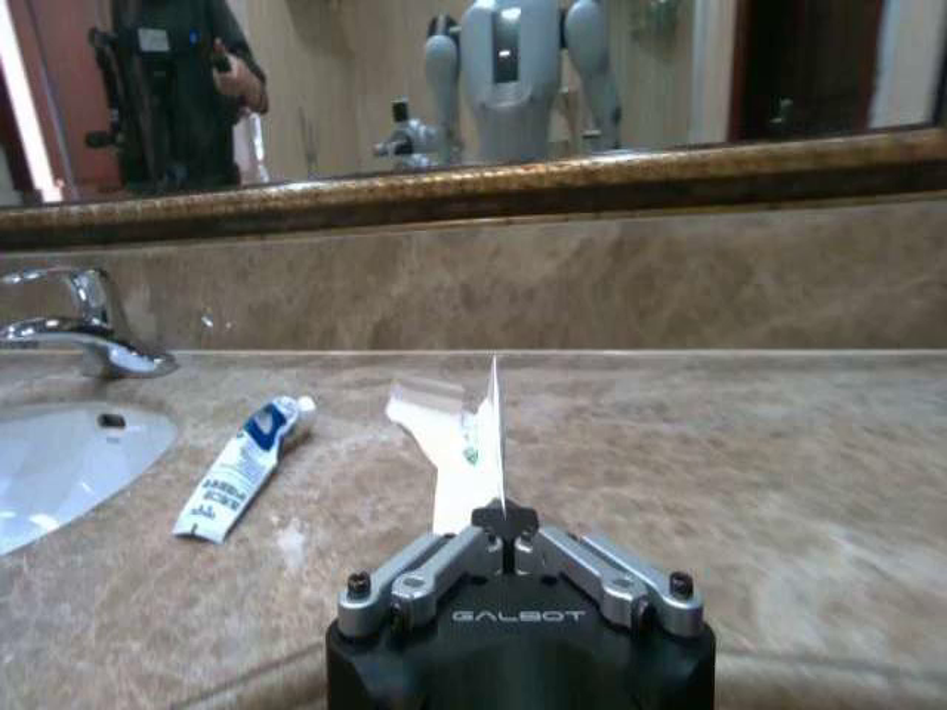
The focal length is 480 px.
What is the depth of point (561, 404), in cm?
49.9
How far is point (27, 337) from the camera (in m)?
0.57
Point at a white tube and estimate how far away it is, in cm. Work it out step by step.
Location: (244, 469)
Edge pixels: (222, 450), (265, 484)
Apparent span = sqrt((265 - 222)^2 + (484 - 450)^2) = 55 px
Real span: about 4.4 cm
Distance = focal length * real span / apparent span = 480 * 4.4 / 55 = 38.4 cm
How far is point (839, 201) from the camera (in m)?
0.51
